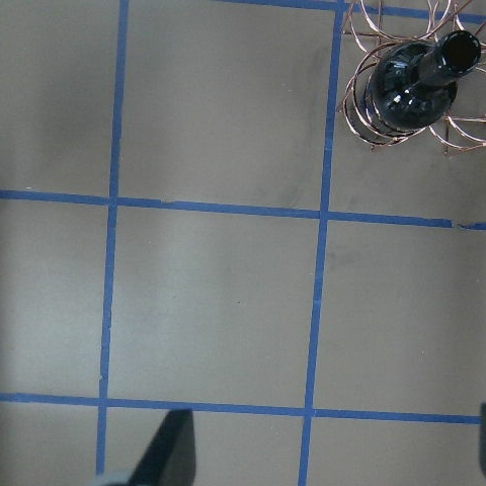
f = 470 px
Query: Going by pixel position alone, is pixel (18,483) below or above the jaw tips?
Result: below
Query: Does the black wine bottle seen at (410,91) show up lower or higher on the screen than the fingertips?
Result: higher
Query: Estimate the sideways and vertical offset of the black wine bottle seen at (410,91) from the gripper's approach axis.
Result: 7.4 centimeters right, then 15.7 centimeters up
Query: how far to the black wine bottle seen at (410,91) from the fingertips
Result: approx 27.9 centimeters
